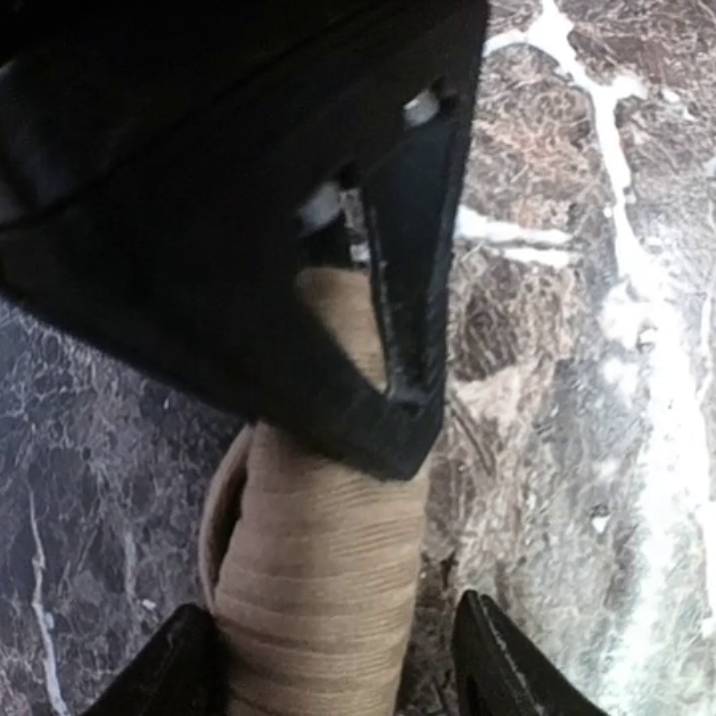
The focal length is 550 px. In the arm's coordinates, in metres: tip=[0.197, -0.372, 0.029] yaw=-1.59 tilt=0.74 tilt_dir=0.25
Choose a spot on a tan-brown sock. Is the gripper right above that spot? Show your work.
Tan-brown sock: at (311, 541)
Going straight down, the gripper lands at: (336, 621)
Offset right in the picture ≈ 0.001 m
Offset up in the picture ≈ 0.017 m
Picture right, in the arm's axes = (cos(yaw), sin(yaw)) = (cos(-1.59), sin(-1.59)) = (-0.019, -1.000)
Picture up, in the arm's axes = (-sin(yaw), cos(yaw)) = (1.000, -0.019)
Move = offset right × picture right + offset up × picture up = 0.001 × (-0.019, -1.000) + 0.017 × (1.000, -0.019) = (0.017, -0.001) m
New position = tip + move = (0.197, -0.372) + (0.017, -0.001) = (0.214, -0.373) m
Length of the move = √(0.017² + (-0.001)²) = 0.017 m
Lined up (within 0.02 m)? 0.017 < 0.02, so yes
